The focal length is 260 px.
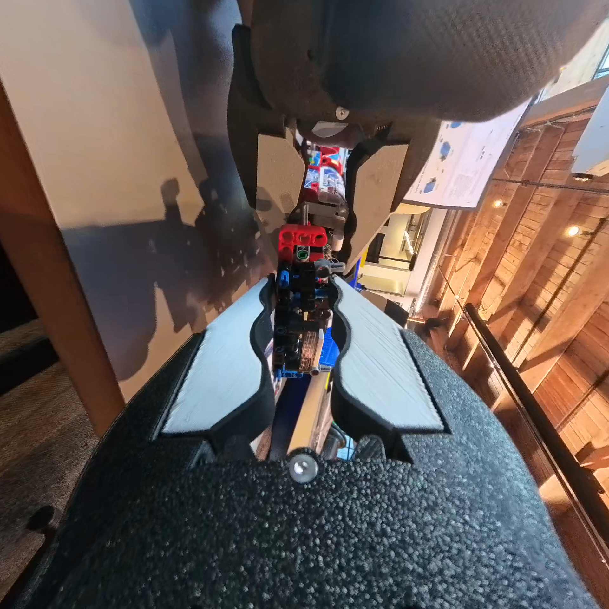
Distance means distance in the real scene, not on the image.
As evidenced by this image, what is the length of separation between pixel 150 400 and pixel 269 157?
11.8 cm

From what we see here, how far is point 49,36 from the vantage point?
0.244 ft

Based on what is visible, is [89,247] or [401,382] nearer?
[401,382]

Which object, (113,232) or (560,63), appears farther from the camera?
(113,232)

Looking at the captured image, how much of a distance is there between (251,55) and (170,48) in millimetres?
48

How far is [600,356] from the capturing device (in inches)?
108.40

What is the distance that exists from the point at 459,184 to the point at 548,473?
13.722 feet

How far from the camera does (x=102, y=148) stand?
3.73 inches

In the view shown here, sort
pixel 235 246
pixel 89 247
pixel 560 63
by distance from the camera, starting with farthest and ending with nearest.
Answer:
pixel 235 246 > pixel 89 247 > pixel 560 63

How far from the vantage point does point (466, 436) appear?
0.061 m

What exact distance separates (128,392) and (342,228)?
0.161m

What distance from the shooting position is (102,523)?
0.047 meters

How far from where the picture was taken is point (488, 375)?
4.758 meters

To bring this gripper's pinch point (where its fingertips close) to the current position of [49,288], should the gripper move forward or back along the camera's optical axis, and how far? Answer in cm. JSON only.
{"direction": "back", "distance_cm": 5.2}

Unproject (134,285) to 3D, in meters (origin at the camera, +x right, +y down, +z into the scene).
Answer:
(-0.081, -0.009, 0.121)

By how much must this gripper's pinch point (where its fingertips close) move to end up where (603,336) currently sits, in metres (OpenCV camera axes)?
(3.237, 0.359, 2.610)

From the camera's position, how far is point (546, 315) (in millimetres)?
3603

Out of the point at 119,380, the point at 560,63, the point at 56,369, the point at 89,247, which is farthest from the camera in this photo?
the point at 56,369

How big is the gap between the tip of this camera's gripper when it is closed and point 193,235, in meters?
0.072

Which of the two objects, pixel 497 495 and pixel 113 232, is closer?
pixel 497 495

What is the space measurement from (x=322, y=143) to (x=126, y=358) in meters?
0.164

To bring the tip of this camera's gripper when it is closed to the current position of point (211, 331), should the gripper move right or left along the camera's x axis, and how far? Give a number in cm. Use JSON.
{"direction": "left", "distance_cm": 3.4}

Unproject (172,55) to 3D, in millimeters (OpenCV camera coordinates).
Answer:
(-59, -112, 115)

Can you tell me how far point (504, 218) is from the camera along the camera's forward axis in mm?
4802

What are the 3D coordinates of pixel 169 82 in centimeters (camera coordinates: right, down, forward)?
(-6.2, -10.1, 11.6)

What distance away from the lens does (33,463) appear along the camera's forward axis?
28.79 inches

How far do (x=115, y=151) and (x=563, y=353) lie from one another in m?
4.624
